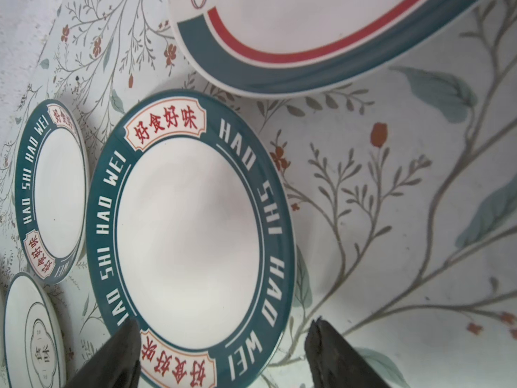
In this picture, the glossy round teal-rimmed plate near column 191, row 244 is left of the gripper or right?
left
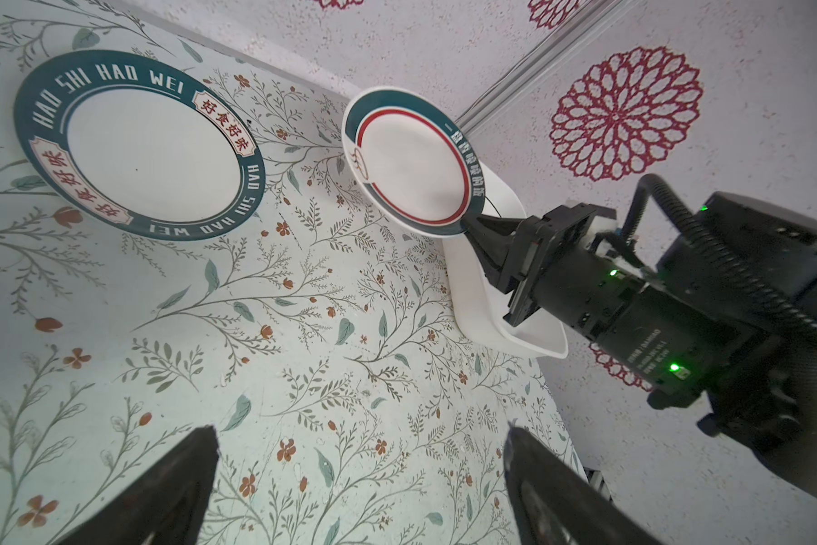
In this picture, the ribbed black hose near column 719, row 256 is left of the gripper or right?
right
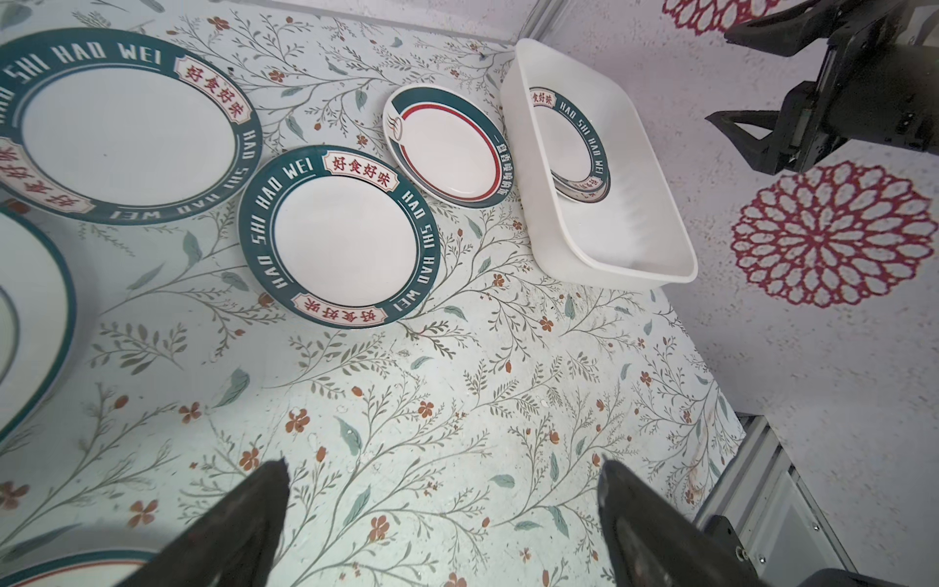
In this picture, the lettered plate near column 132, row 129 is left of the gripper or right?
left
